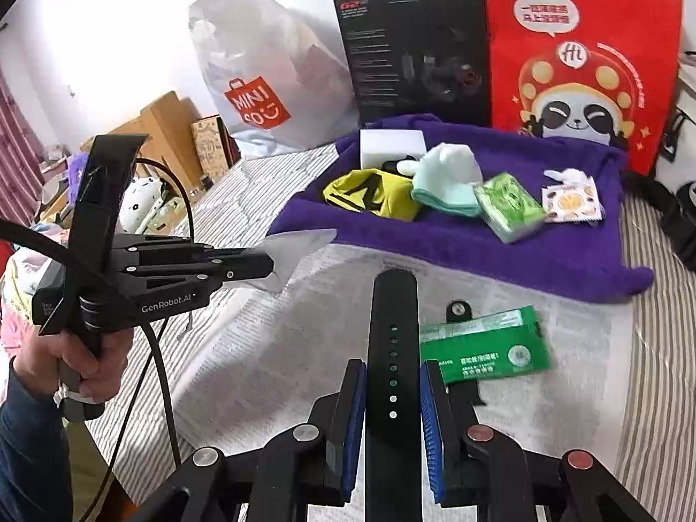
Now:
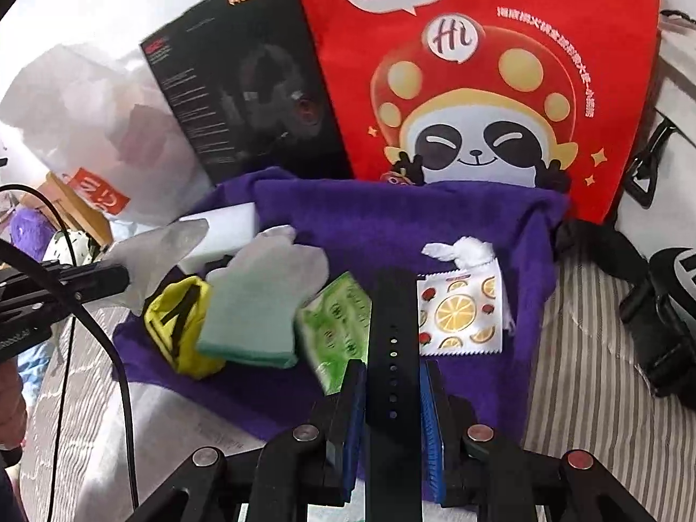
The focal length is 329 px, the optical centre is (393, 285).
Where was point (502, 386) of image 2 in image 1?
[604, 235]
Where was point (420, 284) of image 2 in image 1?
[544, 190]
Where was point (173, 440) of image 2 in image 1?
[350, 278]
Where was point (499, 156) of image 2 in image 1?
[590, 125]
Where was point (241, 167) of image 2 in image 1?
[395, 111]
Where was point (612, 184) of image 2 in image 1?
[652, 150]
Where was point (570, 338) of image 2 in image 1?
[633, 232]
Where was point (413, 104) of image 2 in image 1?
[545, 87]
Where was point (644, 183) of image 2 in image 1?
[670, 148]
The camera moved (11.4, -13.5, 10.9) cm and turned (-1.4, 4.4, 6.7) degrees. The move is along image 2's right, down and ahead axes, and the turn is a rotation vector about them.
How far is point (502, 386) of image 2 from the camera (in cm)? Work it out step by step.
In image 1: (604, 235)
Lens distortion: too large to triangulate
Estimated depth ≈ 17.4 cm
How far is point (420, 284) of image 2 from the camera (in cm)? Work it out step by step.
In image 1: (544, 190)
Lens distortion: too large to triangulate
Estimated depth ≈ 24.3 cm
